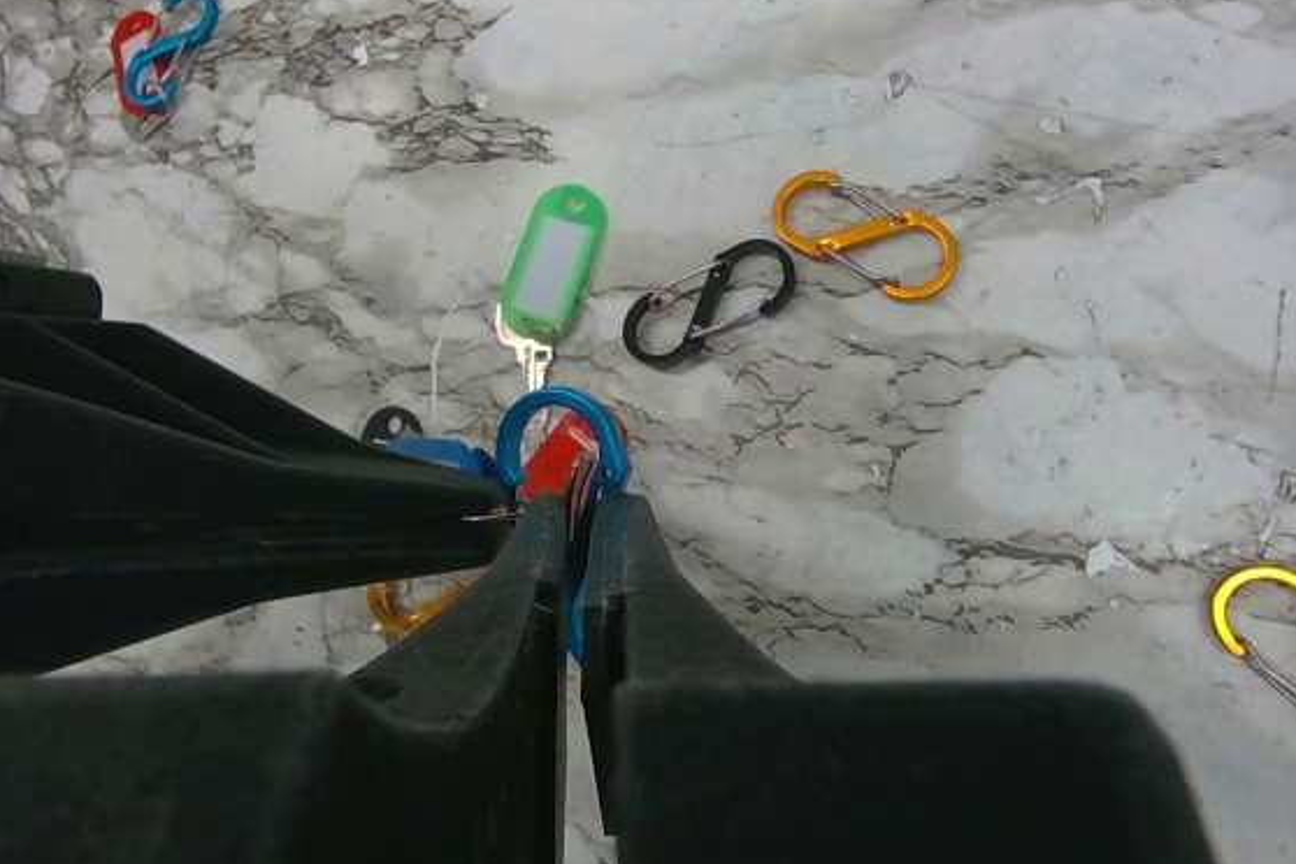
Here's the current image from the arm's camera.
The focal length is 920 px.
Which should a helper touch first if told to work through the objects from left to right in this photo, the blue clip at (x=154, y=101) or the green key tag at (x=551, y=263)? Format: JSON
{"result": "the blue clip"}

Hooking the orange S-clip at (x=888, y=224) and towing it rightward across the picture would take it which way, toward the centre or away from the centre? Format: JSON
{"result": "away from the centre"}

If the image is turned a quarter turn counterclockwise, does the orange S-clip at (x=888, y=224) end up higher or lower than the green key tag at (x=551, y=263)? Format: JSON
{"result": "higher"}

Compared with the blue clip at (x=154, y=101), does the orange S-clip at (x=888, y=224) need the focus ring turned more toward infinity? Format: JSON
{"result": "no"}

